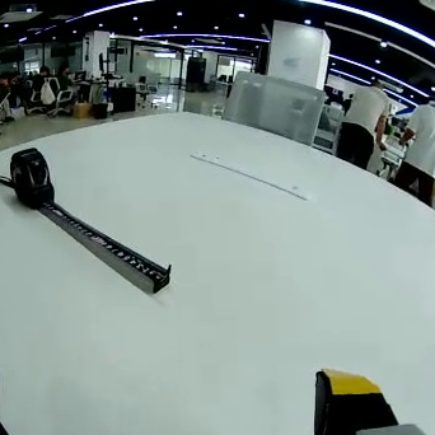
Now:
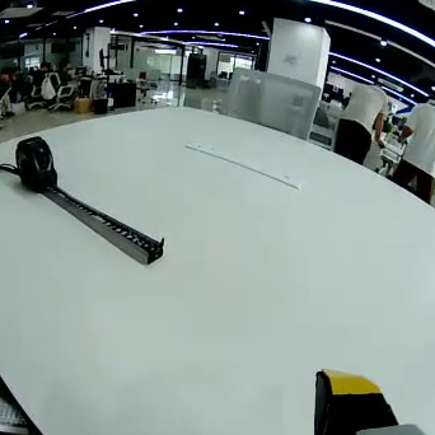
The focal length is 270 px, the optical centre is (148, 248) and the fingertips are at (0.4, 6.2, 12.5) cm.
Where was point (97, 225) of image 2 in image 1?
[97, 248]
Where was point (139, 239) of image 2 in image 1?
[143, 265]
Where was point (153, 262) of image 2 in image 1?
[158, 291]
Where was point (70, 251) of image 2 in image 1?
[68, 277]
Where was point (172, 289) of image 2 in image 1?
[177, 319]
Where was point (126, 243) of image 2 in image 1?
[129, 269]
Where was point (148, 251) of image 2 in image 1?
[153, 279]
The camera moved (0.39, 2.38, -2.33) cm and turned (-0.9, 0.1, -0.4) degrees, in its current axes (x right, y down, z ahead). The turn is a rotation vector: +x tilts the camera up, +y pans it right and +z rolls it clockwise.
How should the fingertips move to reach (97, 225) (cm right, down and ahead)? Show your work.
In image 1: (97, 248)
Lens distortion: small
Corrected for the turn = (97, 248) rotated by (0.9, -0.1, 0.4) degrees = (97, 243)
Disparity in y = 243 - 225 = 18 px
Pixels from centre = 243 - 248 = -5 px
Depth = (focal length * move down - pixels from centre * move ahead) / disparity = (270 * 2.38 - (-5) * (-2.33)) / 18 = (642.6 - 11.65) / 18 = 630.95 / 18 = 35.1 cm
Right of the camera ~ -6.8 cm
Down from the camera ~ -3.0 cm
From the fingertips = (right, down, depth) - fingertips = (-6.8, -3.0, 35.1) - (0.4, 6.2, 12.5) = (-7.2, -9.2, 22.6) cm
Between the fingers? no
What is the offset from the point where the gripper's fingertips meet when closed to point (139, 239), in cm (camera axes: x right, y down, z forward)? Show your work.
In image 1: (143, 265)
Lens distortion: small
Corrected for the turn = (143, 265) rotated by (0.9, -0.1, 0.4) degrees = (142, 261)
Disparity in y = 261 - 239 = 22 px
Pixels from centre = 261 - 248 = 13 px
Depth = (focal length * move down - pixels from centre * move ahead) / disparity = (270 * 2.38 - 13 * (-2.33)) / 22 = (642.6 - (-30.29)) / 22 = 672.89 / 22 = 30.6 cm
Right of the camera = (x - centre x) * depth / focal length = (139 - 148) * 30.6 / 270 = -1.0 cm
Down from the camera = (y - centre y) * depth / focal length = (239 - 248) * 30.6 / 270 = -1.0 cm
From the fingertips = (right, down, depth) - fingertips = (-1.0, -1.0, 30.6) - (0.4, 6.2, 12.5) = (-1.4, -7.2, 18.1) cm
Between the fingers? no
